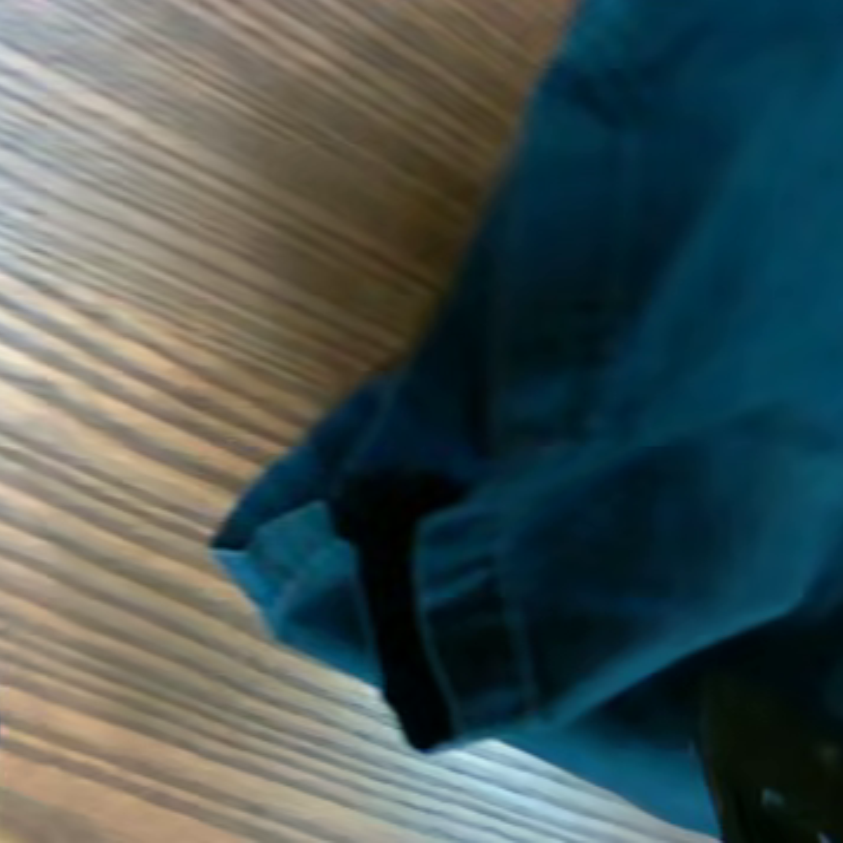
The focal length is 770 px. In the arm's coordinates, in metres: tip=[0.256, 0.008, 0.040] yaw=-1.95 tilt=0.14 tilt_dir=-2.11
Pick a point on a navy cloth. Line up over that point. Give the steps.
Navy cloth: at (723, 449)
Spot straight below the gripper: (306, 473)
Error right in the picture ~ 0.085 m
Error up in the picture ~ -0.003 m
Picture right, in the arm's axes = (cos(yaw), sin(yaw)) = (cos(-1.95), sin(-1.95)) = (-0.370, -0.929)
Picture up, in the arm's axes = (-sin(yaw), cos(yaw)) = (0.929, -0.370)
Move = error right * picture right + error up * picture up = 0.085 * (-0.370, -0.929) + (-0.003) * (0.929, -0.370) = (-0.034, -0.078) m
New position = tip + move = (0.256, 0.008) + (-0.034, -0.078) = (0.222, -0.070) m
Length of the move = sqrt((-0.034)**2 + (-0.078)**2) = 0.085 m
Lined up already (within 0.02 m)? 0.085 >= 0.02, so no
